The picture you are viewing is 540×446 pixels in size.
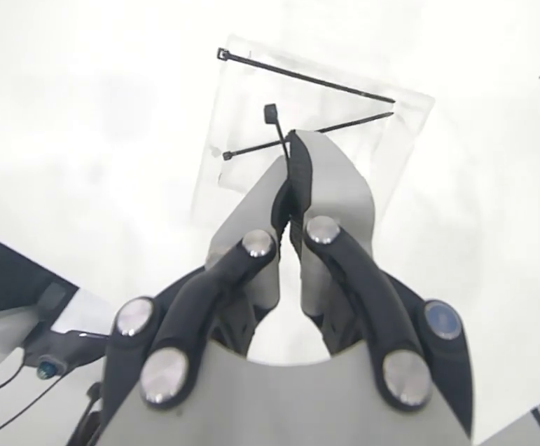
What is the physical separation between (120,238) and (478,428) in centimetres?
30.9

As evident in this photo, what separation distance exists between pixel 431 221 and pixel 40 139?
0.24 metres

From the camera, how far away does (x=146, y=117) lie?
18.1 centimetres

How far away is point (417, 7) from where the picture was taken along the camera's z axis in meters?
0.13

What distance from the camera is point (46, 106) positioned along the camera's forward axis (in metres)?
0.19

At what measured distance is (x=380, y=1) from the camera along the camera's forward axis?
0.14m

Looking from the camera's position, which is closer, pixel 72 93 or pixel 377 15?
pixel 377 15

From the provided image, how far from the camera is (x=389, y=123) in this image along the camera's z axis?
0.533ft

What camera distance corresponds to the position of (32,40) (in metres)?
0.17

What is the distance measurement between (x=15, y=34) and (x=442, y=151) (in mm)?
249

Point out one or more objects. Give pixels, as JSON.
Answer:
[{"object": "clear tray", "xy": [382, 144]}]

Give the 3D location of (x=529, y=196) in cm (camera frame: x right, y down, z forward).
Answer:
(15.2, -1.6, 17.1)

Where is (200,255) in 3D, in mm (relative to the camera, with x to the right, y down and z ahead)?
(-43, 19, 220)

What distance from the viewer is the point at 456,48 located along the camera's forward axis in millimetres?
140

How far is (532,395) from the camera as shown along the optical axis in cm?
24.9

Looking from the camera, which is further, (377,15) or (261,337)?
(261,337)

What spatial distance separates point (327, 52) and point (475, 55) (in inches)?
2.99

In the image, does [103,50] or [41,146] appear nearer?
[103,50]
